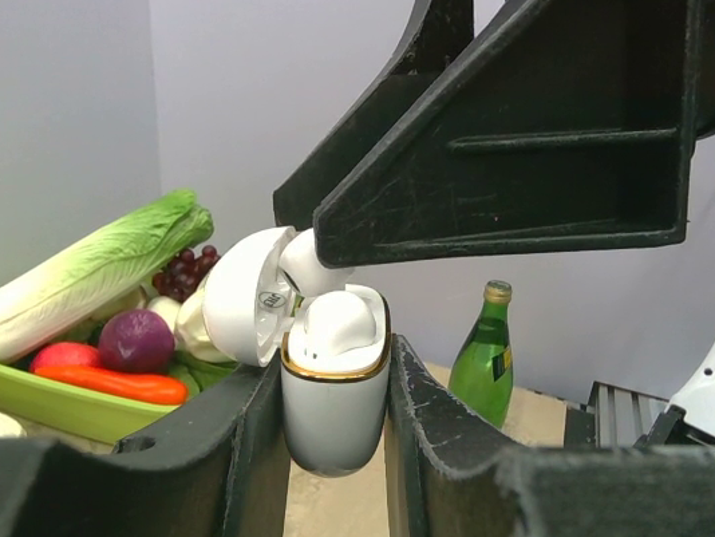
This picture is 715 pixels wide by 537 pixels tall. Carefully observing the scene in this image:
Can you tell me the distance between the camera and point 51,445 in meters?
0.036

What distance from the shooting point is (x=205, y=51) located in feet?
2.572

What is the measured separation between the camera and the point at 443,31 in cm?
17.7

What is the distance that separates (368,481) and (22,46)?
0.649 metres

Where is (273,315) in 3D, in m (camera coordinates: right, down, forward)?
(-0.018, 0.010, 0.116)

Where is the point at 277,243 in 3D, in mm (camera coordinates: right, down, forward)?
(-19, -6, 124)

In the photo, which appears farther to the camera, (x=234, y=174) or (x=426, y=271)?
(x=234, y=174)

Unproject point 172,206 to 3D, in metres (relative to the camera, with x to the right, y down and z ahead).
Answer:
(-0.235, -0.078, 0.665)

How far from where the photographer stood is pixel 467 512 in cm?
4.6

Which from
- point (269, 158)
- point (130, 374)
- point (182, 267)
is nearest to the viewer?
point (130, 374)

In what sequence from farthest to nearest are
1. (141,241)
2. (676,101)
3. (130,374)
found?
(141,241) → (130,374) → (676,101)

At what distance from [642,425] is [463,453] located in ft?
2.182

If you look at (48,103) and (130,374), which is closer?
(130,374)

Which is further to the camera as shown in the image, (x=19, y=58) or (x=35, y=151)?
(x=35, y=151)

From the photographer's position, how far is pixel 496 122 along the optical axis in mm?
114

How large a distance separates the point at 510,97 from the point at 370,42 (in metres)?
0.628

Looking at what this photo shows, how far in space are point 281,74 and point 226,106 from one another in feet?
0.356

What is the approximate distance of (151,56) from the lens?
819 millimetres

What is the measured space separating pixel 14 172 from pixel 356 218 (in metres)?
0.700

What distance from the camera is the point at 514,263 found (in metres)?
0.694

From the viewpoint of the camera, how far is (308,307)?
0.115 m

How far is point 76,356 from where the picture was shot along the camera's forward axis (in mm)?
534

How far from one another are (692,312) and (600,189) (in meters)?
0.623
